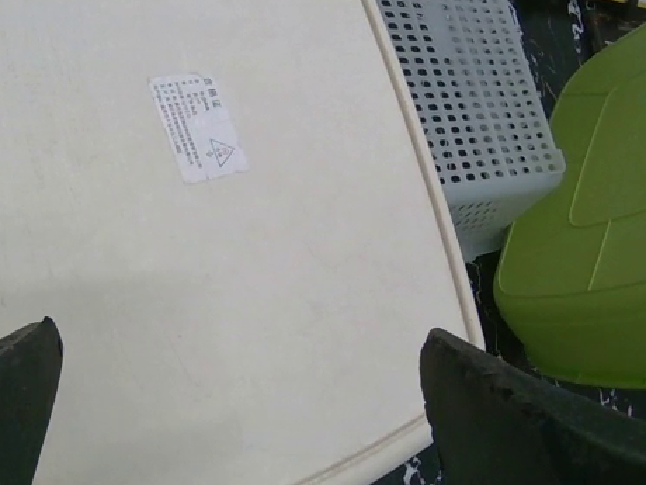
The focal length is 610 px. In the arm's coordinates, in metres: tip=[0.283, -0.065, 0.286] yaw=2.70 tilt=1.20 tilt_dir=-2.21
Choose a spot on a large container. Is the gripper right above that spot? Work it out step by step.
Large container: at (142, 152)
Going straight down, the gripper lands at: (138, 364)
Error right in the picture ≈ -0.003 m
Error up in the picture ≈ 0.083 m
Picture right, in the arm's axes = (cos(yaw), sin(yaw)) = (cos(2.70), sin(2.70)) = (-0.904, 0.427)
Picture up, in the arm's axes = (-sin(yaw), cos(yaw)) = (-0.427, -0.904)
Move = error right · picture right + error up · picture up = -0.003 · (-0.904, 0.427) + 0.083 · (-0.427, -0.904) = (-0.033, -0.076) m
Goal = tip + move = (0.283, -0.065) + (-0.033, -0.076) = (0.250, -0.141) m
Length of the move = √((-0.033)² + (-0.076)²) = 0.083 m
Lined up (within 0.02 m)? 0.083 ≥ 0.02, so no
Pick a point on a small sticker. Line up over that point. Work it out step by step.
Small sticker: at (187, 97)
Going straight down, the gripper lands at: (138, 364)
Error right in the picture ≈ 0.015 m
Error up in the picture ≈ 0.111 m
Picture right, in the arm's axes = (cos(yaw), sin(yaw)) = (cos(2.70), sin(2.70)) = (-0.904, 0.427)
Picture up, in the arm's axes = (-sin(yaw), cos(yaw)) = (-0.427, -0.904)
Move = error right · picture right + error up · picture up = 0.015 · (-0.904, 0.427) + 0.111 · (-0.427, -0.904) = (-0.061, -0.094) m
Goal = tip + move = (0.283, -0.065) + (-0.061, -0.094) = (0.222, -0.159) m
Length of the move = √((-0.061)² + (-0.094)²) = 0.112 m
Lined up already (within 0.02 m)? 0.112 ≥ 0.02, so no
